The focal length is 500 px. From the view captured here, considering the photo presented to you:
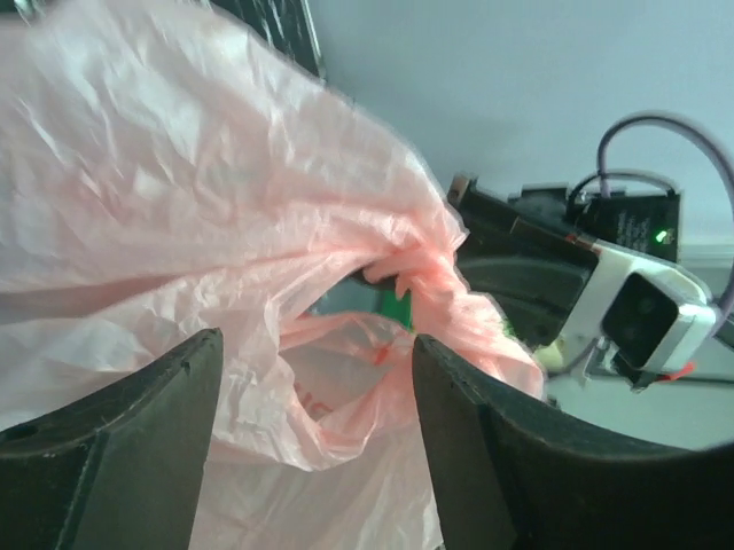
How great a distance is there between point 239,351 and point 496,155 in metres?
0.70

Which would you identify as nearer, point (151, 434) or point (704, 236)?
point (151, 434)

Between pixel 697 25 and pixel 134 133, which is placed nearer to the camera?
pixel 134 133

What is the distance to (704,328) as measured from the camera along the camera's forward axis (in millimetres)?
249

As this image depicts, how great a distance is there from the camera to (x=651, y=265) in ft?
0.91

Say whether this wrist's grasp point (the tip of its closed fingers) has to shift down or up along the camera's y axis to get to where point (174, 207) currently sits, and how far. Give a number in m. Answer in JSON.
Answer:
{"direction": "up", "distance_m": 0.044}

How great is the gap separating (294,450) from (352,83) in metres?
0.67

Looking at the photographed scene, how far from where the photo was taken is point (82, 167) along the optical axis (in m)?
0.17

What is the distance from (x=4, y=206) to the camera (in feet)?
0.53

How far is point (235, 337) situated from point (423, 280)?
85 millimetres

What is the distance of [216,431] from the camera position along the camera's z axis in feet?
0.59

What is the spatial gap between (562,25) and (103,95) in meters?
0.64

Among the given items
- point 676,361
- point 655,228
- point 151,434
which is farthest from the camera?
point 655,228

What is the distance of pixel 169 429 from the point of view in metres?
0.10

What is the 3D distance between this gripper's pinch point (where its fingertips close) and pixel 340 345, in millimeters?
90

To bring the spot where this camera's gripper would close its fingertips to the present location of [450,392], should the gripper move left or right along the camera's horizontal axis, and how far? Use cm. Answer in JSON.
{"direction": "right", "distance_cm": 3.3}

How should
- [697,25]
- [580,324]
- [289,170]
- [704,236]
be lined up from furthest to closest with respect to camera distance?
[704,236] → [697,25] → [580,324] → [289,170]

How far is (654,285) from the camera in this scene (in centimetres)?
26.2

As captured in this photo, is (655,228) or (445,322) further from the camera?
(655,228)

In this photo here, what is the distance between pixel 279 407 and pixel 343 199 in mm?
87

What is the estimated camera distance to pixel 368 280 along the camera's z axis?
0.23 metres

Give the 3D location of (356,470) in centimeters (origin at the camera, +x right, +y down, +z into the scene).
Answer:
(-0.6, 9.4, 23.8)

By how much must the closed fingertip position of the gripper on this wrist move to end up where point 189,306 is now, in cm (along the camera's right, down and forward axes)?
(-4.7, -0.8, 2.4)

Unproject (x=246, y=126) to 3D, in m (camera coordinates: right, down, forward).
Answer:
(-0.047, -0.057, 0.188)

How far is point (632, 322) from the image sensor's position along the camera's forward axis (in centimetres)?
27.1

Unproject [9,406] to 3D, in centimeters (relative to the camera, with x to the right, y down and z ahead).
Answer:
(-11.5, 4.2, 14.8)
